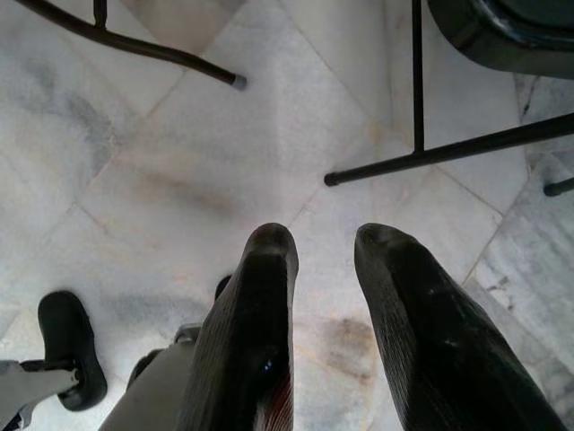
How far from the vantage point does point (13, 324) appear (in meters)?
0.610

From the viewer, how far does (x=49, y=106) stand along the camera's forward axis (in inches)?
25.38

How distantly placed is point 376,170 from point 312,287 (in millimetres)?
237

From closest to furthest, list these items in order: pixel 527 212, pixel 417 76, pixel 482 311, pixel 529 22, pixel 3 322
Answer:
pixel 482 311 < pixel 529 22 < pixel 417 76 < pixel 3 322 < pixel 527 212

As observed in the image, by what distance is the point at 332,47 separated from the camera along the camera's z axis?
0.690 m

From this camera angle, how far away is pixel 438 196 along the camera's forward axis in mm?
683

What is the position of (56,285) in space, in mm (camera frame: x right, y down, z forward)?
(-397, 127, 619)

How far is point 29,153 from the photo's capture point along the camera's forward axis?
636mm

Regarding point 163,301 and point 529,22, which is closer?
point 529,22

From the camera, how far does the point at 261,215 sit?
652 mm

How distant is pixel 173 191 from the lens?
0.645m

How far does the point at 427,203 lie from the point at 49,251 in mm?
683

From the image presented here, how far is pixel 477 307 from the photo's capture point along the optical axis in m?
0.066

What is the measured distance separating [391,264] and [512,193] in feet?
2.464

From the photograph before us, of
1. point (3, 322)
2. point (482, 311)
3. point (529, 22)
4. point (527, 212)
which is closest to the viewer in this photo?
point (482, 311)

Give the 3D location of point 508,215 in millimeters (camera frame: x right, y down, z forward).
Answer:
(427, 8, 694)

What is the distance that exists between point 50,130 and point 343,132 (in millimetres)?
529

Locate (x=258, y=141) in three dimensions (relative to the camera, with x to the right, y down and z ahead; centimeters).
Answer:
(-5.3, -12.7, 66.3)

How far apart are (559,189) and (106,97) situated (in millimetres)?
853

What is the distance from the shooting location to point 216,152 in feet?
2.154

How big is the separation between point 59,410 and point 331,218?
56.6cm

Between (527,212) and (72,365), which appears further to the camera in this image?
(527,212)

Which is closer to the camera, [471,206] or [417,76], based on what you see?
[417,76]
